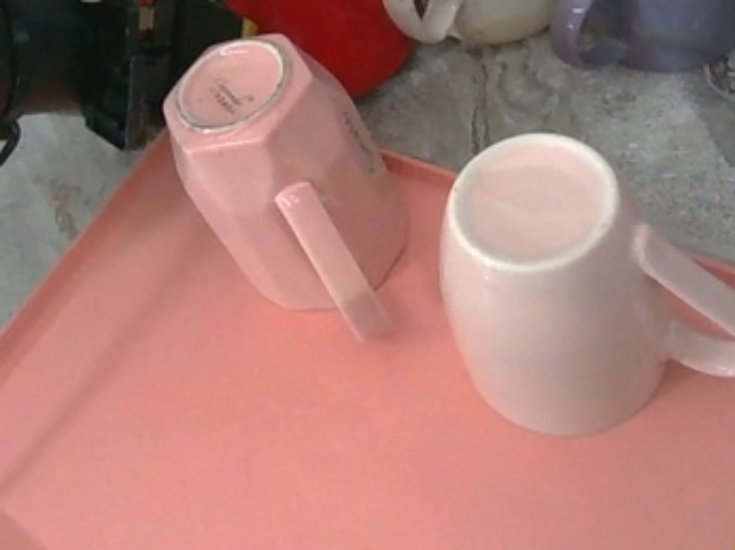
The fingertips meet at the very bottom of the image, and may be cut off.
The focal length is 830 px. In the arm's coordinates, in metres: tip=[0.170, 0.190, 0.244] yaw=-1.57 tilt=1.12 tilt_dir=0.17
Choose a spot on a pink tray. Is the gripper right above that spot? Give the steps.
Pink tray: at (230, 512)
Where the gripper would land: below the picture
Offset right in the picture ≈ -0.121 m
Offset up in the picture ≈ 0.081 m
Picture right, in the arm's axes = (cos(yaw), sin(yaw)) = (cos(-1.57), sin(-1.57)) = (0.001, -1.000)
Picture up, in the arm's axes = (-sin(yaw), cos(yaw)) = (1.000, 0.001)
Move = offset right × picture right + offset up × picture up = -0.121 × (0.001, -1.000) + 0.081 × (1.000, 0.001) = (0.081, 0.121) m
Goal = tip + move = (0.170, 0.190) + (0.081, 0.121) = (0.251, 0.311) m
Length of the move = √(0.081² + 0.121²) = 0.146 m
Lined up (within 0.02 m)? 0.146 ≥ 0.02, so no
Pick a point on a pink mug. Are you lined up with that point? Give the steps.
Pink mug: at (287, 181)
Where the gripper would land: below the picture
Offset right in the picture ≈ -0.063 m
Offset up in the picture ≈ 0.175 m
Picture right, in the arm's axes = (cos(yaw), sin(yaw)) = (cos(-1.57), sin(-1.57)) = (0.001, -1.000)
Picture up, in the arm's axes = (-sin(yaw), cos(yaw)) = (1.000, 0.001)
Move = offset right × picture right + offset up × picture up = -0.063 × (0.001, -1.000) + 0.175 × (1.000, 0.001) = (0.175, 0.063) m
Goal = tip + move = (0.170, 0.190) + (0.175, 0.063) = (0.345, 0.253) m
Length of the move = √(0.175² + 0.063²) = 0.186 m
Lined up (within 0.02 m)? 0.186 ≥ 0.02, so no
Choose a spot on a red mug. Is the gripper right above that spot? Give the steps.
Red mug: at (345, 28)
Where the gripper would land: below the picture
Offset right in the picture ≈ -0.047 m
Offset up in the picture ≈ 0.291 m
Picture right, in the arm's axes = (cos(yaw), sin(yaw)) = (cos(-1.57), sin(-1.57)) = (0.001, -1.000)
Picture up, in the arm's axes = (-sin(yaw), cos(yaw)) = (1.000, 0.001)
Move = offset right × picture right + offset up × picture up = -0.047 × (0.001, -1.000) + 0.291 × (1.000, 0.001) = (0.291, 0.047) m
Goal = tip + move = (0.170, 0.190) + (0.291, 0.047) = (0.461, 0.237) m
Length of the move = √(0.291² + 0.047²) = 0.295 m
Lined up (within 0.02 m)? 0.295 ≥ 0.02, so no
